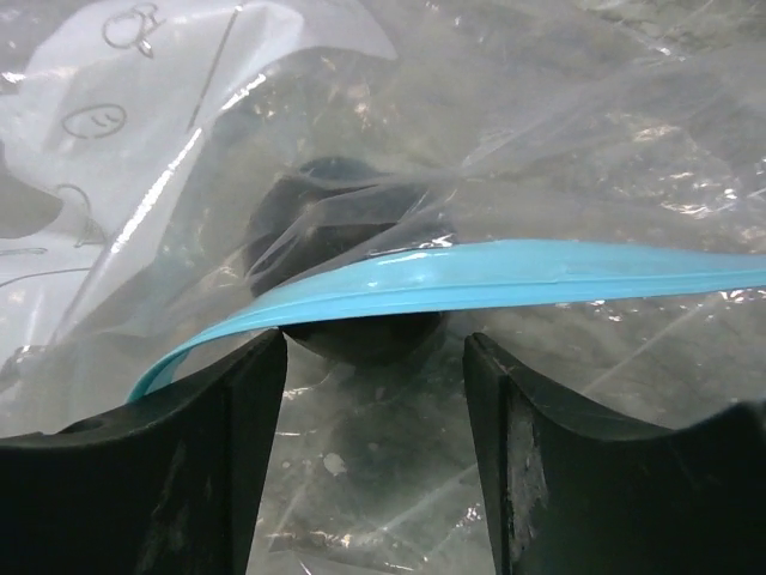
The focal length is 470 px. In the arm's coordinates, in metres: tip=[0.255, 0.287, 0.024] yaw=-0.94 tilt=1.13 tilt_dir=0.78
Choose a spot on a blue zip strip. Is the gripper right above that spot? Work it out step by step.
Blue zip strip: at (459, 270)
Going straight down, the gripper lands at: (382, 337)
Offset right in the picture ≈ 0.031 m
Offset up in the picture ≈ 0.009 m
Picture right, in the arm's axes = (cos(yaw), sin(yaw)) = (cos(-0.94), sin(-0.94)) = (0.590, -0.808)
Picture up, in the arm's axes = (-sin(yaw), cos(yaw)) = (0.808, 0.590)
Move = offset right × picture right + offset up × picture up = 0.031 × (0.590, -0.808) + 0.009 × (0.808, 0.590) = (0.026, -0.020) m
Goal = tip + move = (0.255, 0.287) + (0.026, -0.020) = (0.281, 0.267) m
Length of the move = √(0.026² + (-0.020)²) = 0.033 m
Lined up (within 0.02 m)? 0.033 ≥ 0.02, so no
